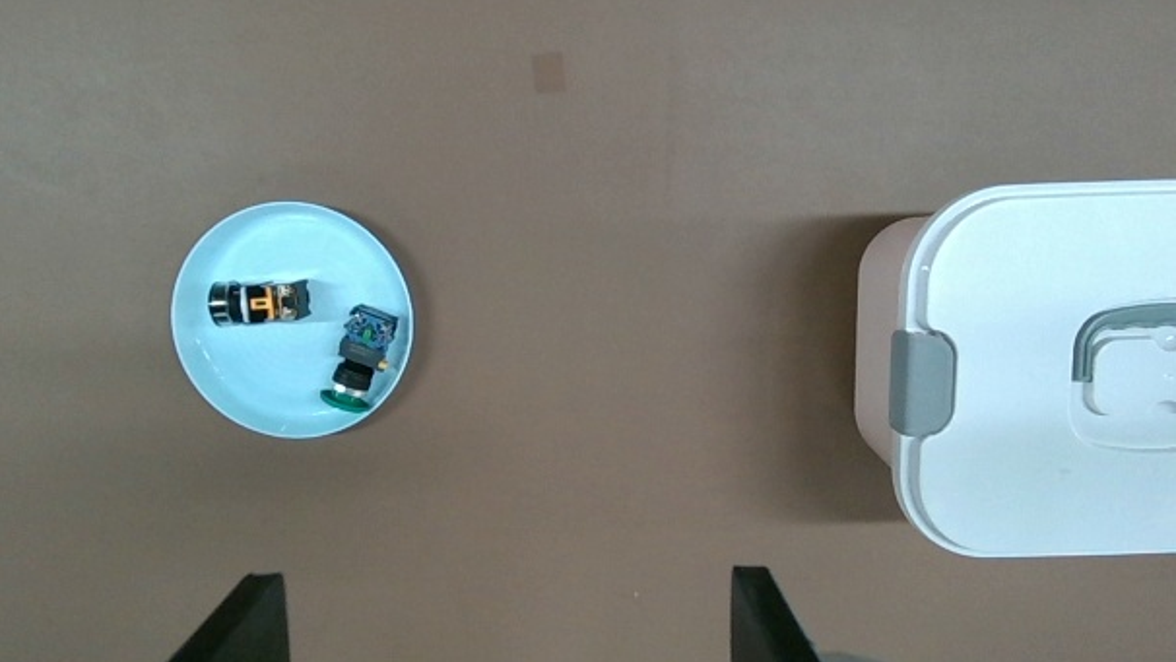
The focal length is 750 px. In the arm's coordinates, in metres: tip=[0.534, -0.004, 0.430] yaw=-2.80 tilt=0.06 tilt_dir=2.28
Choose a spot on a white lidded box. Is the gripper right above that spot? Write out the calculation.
White lidded box: at (1043, 371)
Spot straight below the gripper: (537, 299)
Offset right in the picture ≈ 0.305 m
Offset up in the picture ≈ -0.029 m
Picture right, in the arm's axes = (cos(yaw), sin(yaw)) = (cos(-2.80), sin(-2.80)) = (-0.942, -0.335)
Picture up, in the arm's axes = (-sin(yaw), cos(yaw)) = (0.335, -0.942)
Move = offset right × picture right + offset up × picture up = 0.305 × (-0.942, -0.335) + (-0.029) × (0.335, -0.942) = (-0.297, -0.075) m
New position = tip + move = (0.534, -0.004) + (-0.297, -0.075) = (0.237, -0.079) m
Distance to move = √((-0.297)² + (-0.075)²) = 0.306 m
Lined up (within 0.02 m)? 0.306 ≥ 0.02, so no
